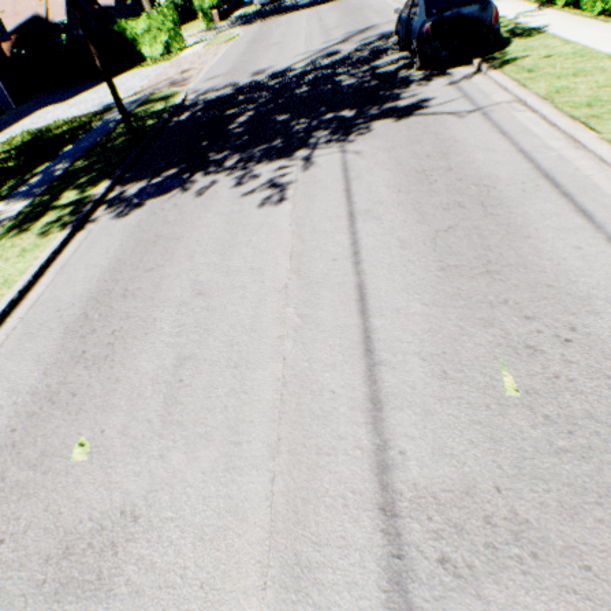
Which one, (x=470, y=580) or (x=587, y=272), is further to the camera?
(x=587, y=272)

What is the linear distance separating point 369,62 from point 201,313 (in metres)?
12.3

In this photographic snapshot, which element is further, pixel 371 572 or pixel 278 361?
pixel 278 361

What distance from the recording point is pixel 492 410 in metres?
3.47

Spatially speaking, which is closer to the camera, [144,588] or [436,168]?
[144,588]

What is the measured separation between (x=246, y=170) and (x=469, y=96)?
16.4 ft

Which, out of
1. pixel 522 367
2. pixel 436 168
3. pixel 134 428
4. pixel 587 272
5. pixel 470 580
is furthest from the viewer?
pixel 436 168

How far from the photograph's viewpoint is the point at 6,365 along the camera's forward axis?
546 centimetres

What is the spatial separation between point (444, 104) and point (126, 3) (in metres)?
45.5

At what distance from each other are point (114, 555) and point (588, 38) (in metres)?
13.5

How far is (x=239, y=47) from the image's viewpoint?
24.6m

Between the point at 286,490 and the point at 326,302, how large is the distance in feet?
7.61

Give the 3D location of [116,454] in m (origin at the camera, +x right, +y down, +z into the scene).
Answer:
(-1.74, 1.38, 3.90)

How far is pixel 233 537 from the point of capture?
3051 mm

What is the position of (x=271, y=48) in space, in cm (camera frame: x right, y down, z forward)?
(-164, -1206, 2157)

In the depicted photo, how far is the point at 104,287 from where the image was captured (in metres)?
6.52

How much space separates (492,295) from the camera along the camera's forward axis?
4542mm

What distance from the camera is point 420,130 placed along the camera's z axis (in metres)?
8.72

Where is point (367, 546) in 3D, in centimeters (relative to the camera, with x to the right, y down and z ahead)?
(41, 161, 282)

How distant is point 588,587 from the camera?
7.93 ft

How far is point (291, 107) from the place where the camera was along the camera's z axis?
12.3m

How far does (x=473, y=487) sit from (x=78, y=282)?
20.8 ft

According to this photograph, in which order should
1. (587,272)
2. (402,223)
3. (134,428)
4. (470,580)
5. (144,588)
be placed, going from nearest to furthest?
(470,580) → (144,588) → (134,428) → (587,272) → (402,223)
